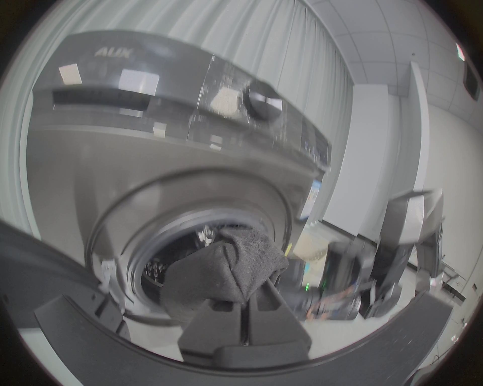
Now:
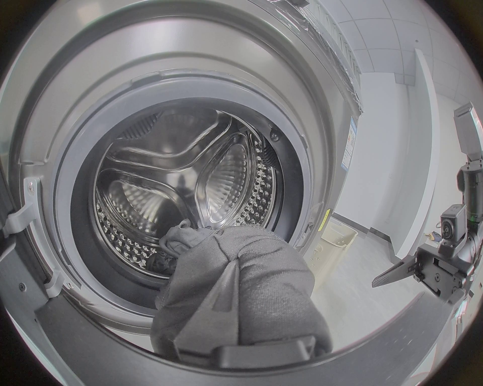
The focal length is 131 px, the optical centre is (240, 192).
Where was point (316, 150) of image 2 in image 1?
[274, 219]
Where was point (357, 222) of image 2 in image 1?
[344, 229]
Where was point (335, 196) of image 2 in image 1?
[296, 236]
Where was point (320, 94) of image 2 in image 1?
[277, 188]
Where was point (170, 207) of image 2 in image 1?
hidden
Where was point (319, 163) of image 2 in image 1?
[277, 225]
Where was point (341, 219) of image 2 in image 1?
[330, 227]
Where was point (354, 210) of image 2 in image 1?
[342, 217]
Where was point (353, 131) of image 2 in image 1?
[316, 188]
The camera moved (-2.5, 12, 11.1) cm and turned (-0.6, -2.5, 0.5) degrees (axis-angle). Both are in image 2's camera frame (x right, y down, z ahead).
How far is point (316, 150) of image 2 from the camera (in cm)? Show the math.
In image 1: (274, 219)
Lens distortion: too large to triangulate
Estimated depth ≈ 17.3 cm
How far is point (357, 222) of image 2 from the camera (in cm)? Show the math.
In image 1: (344, 229)
Lens distortion: too large to triangulate
Estimated depth ≈ 171.1 cm
